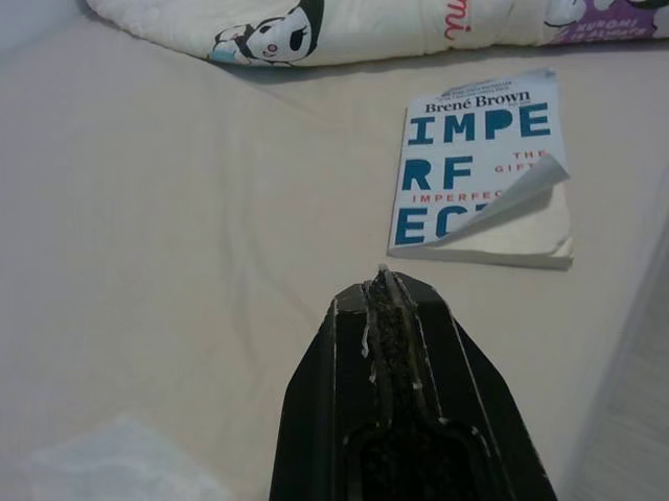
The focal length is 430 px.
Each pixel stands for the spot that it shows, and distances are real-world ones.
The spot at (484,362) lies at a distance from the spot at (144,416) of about 11.6 inches.
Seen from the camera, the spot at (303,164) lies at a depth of 17.0 inches.
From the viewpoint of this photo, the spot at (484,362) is 2.7 inches away.
